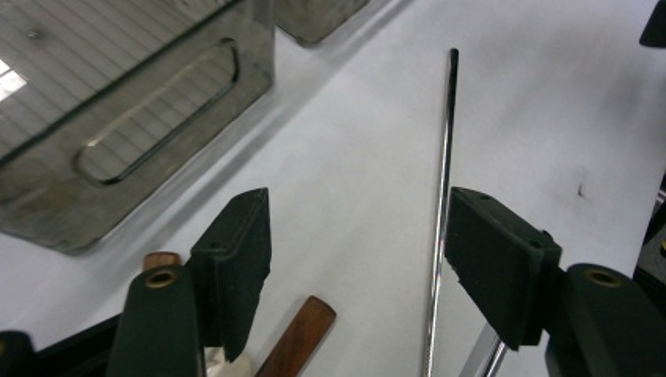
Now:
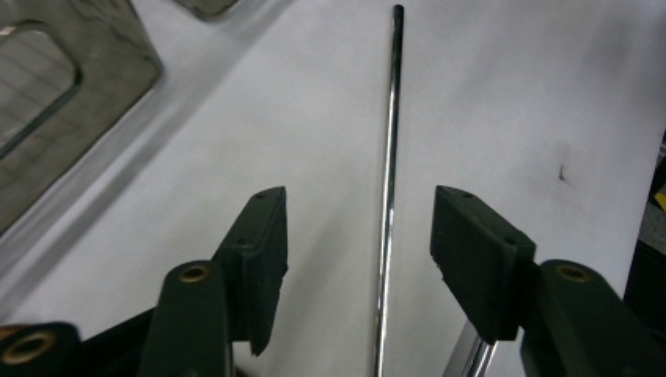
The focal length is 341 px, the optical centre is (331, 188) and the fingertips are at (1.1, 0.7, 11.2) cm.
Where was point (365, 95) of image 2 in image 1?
[425, 114]
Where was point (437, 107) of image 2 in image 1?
[482, 130]
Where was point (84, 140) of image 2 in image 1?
[217, 126]
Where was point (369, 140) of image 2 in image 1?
[429, 149]
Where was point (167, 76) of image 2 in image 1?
[276, 85]
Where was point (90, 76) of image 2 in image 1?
[239, 78]
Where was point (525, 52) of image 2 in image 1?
[554, 93]
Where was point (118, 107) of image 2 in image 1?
[242, 105]
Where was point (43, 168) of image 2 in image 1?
[191, 142]
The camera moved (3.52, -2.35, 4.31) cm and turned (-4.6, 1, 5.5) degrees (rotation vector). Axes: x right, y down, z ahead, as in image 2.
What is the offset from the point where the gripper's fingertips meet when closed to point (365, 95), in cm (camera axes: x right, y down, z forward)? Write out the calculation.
In image 1: (425, 114)
Lens distortion: small
Without the rotation = (425, 114) rotated by (4.6, -1, -5.5) degrees = (412, 77)
Shift in x = 412 − 365 = 47 px
Pixels from centre = 412 − 331 = 81 px
Depth = (focal length × move right − pixels from centre × move ahead) ÷ shift = (341 × 3.52 − 81 × 4.31) ÷ 47 = (1200.32 − 349.11) ÷ 47 = 851.21 ÷ 47 = 18.1 cm
Right of the camera = (x − centre x) × depth ÷ focal length = (365 − 331) × 18.1 ÷ 341 = 1.8 cm
Down from the camera = (y − centre y) × depth ÷ focal length = (95 − 188) × 18.1 ÷ 341 = -4.9 cm
From the fingertips = (right, down, depth) − fingertips = (1.8, -4.9, 18.1) − (1.1, 0.7, 11.2) = (0.7, -5.6, 6.9) cm
Would closing now pinch that exact spot? no
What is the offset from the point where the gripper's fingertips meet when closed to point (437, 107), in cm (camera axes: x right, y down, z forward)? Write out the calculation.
In image 1: (482, 130)
Lens distortion: small
Without the rotation = (482, 130) rotated by (4.6, -1, -5.5) degrees = (470, 88)
Shift in x = 470 − 437 = 33 px
Pixels from centre = 470 − 331 = 139 px
Depth = (focal length × move right − pixels from centre × move ahead) ÷ shift = (341 × 3.52 − 139 × 4.31) ÷ 33 = (1200.32 − 599.09) ÷ 33 = 601.23 ÷ 33 = 18.2 cm
Right of the camera = (x − centre x) × depth ÷ focal length = (437 − 331) × 18.2 ÷ 341 = 5.7 cm
Down from the camera = (y − centre y) × depth ÷ focal length = (107 − 188) × 18.2 ÷ 341 = -4.3 cm
From the fingertips = (right, down, depth) − fingertips = (5.7, -4.3, 18.2) − (1.1, 0.7, 11.2) = (4.6, -5.0, 7.0) cm
Would closing now pinch that exact spot? no
